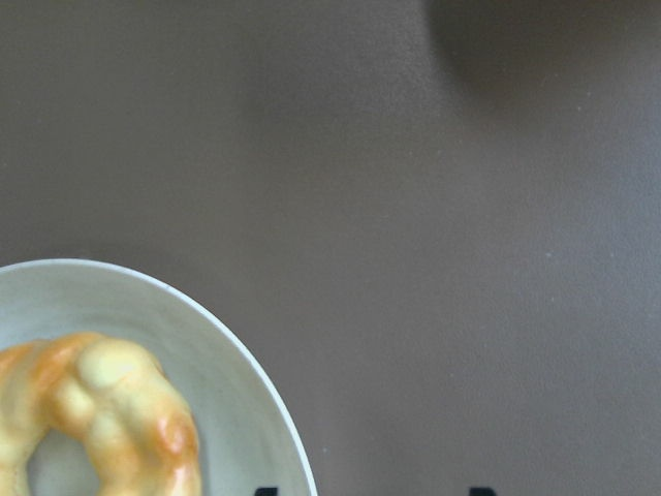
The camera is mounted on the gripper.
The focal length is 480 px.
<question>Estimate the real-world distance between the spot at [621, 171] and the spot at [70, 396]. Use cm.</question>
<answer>20.2 cm</answer>
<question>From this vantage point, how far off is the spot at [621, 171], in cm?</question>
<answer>17.2 cm</answer>
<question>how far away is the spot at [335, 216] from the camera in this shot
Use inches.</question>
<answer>7.3 in</answer>
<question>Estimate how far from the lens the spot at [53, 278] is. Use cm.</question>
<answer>17.4 cm</answer>
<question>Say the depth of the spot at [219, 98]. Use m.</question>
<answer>0.204 m</answer>
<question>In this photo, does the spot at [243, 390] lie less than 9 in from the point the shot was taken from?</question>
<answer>yes</answer>
